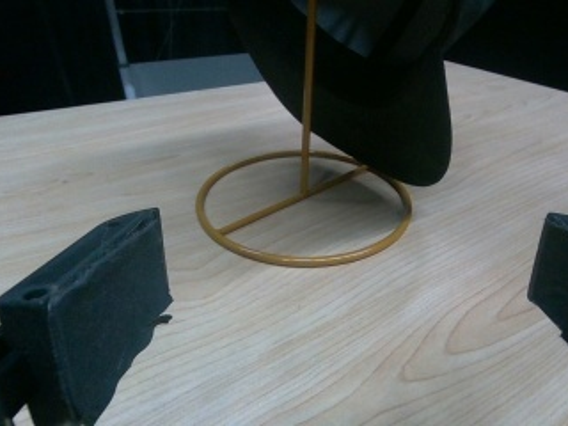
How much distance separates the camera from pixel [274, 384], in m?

The depth is 0.164 meters.

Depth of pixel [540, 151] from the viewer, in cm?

36.6 centimeters or so.

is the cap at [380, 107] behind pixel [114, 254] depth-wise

yes

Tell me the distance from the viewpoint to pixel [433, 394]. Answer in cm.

Roughly 15.6 centimeters.

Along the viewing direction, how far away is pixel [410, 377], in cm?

16.4 centimeters, roughly.

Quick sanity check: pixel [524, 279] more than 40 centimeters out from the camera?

no

